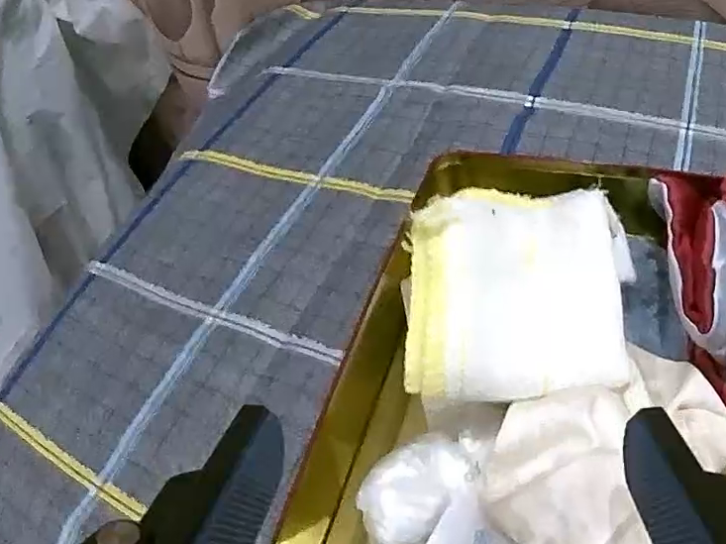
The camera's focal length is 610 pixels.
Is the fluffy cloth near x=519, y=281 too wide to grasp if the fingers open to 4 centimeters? Yes.
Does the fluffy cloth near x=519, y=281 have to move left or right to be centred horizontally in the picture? Left.
